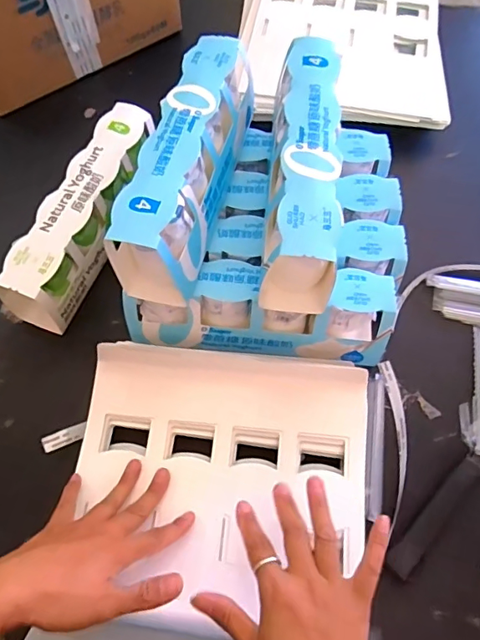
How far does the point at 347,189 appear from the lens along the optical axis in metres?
0.55

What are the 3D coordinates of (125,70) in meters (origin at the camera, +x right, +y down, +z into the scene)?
(-0.179, -0.391, 0.772)

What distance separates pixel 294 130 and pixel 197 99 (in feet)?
0.32

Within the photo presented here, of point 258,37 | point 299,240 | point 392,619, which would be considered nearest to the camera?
point 299,240

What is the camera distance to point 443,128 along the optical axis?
26.58 inches

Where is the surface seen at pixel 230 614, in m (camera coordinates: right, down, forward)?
(-0.007, 0.207, 0.347)

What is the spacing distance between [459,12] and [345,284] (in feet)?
2.02

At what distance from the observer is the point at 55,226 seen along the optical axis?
52.3 cm

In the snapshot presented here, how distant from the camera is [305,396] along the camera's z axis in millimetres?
499

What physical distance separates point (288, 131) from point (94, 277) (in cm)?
28.4

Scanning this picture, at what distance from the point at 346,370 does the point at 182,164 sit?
25.5cm

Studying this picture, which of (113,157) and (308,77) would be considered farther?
(113,157)

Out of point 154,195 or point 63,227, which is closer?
point 154,195

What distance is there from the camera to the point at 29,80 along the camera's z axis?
70.6 centimetres

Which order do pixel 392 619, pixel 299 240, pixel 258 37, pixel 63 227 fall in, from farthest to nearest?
pixel 258 37, pixel 63 227, pixel 392 619, pixel 299 240

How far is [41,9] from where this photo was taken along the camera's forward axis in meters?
0.64

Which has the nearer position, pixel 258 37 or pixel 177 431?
pixel 177 431

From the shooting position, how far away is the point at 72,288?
0.55m

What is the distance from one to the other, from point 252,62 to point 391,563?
26.23 inches

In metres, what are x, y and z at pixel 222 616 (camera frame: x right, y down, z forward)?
(-0.012, 0.209, 0.347)

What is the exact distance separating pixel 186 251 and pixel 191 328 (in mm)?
101

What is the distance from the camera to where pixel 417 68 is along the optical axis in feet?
2.32

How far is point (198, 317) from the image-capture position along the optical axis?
50.5 centimetres
